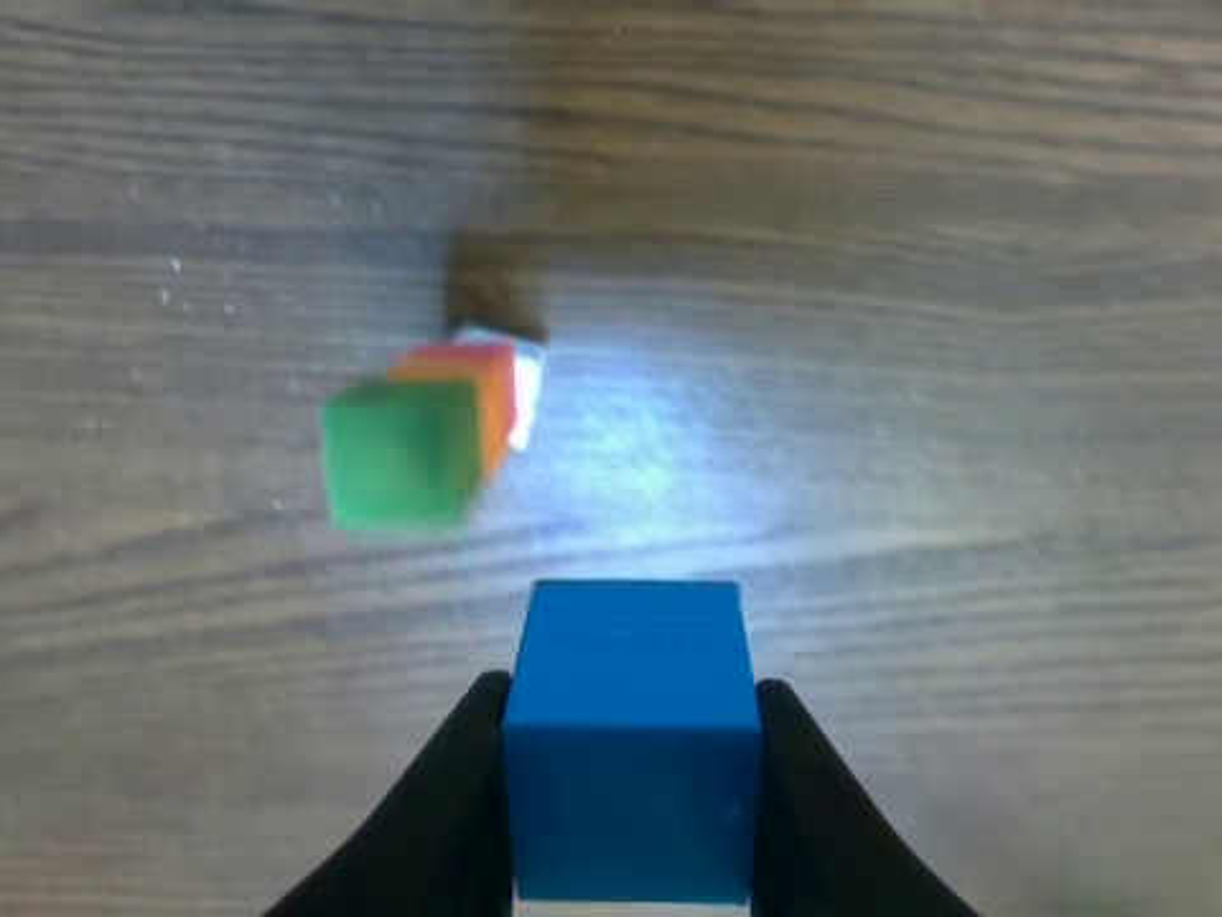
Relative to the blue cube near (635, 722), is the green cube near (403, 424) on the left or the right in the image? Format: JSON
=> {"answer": "left"}
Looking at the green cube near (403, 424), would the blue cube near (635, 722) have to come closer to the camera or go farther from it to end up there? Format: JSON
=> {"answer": "farther"}
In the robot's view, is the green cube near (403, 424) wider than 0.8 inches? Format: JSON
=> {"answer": true}
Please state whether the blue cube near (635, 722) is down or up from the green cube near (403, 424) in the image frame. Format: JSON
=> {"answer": "down"}
